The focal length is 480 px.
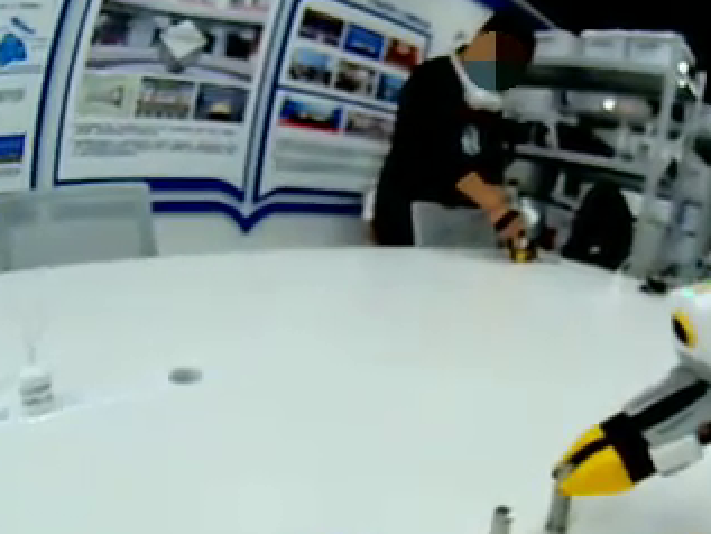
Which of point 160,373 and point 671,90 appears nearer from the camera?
point 160,373

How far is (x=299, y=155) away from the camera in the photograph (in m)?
2.451

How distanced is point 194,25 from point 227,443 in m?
2.068

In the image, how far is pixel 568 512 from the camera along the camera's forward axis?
0.274m

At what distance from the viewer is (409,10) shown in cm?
255.3

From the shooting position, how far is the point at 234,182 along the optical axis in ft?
7.452

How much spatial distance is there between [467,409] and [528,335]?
31.6cm

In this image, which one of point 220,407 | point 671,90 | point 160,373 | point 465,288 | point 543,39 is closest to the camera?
point 220,407

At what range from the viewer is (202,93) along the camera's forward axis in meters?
2.031

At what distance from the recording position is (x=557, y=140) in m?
2.333

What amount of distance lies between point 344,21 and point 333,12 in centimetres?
8.9

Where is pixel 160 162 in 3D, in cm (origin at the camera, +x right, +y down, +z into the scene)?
(-91.1, -47.8, 200.8)

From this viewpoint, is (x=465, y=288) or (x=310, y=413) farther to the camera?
(x=465, y=288)

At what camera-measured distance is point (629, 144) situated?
2.026 meters

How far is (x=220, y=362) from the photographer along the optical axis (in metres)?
0.528

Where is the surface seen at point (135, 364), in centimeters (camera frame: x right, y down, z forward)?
(-25.7, 9.8, 49.4)

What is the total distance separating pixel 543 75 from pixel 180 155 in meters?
2.163

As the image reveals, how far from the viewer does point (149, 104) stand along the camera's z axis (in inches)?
74.46

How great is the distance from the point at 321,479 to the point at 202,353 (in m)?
0.266

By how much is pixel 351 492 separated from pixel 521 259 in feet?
4.174

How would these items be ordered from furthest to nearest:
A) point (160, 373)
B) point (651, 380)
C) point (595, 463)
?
1. point (651, 380)
2. point (160, 373)
3. point (595, 463)

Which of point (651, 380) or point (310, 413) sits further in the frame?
point (651, 380)

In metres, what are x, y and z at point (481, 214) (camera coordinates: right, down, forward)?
(0.450, -0.196, 1.682)
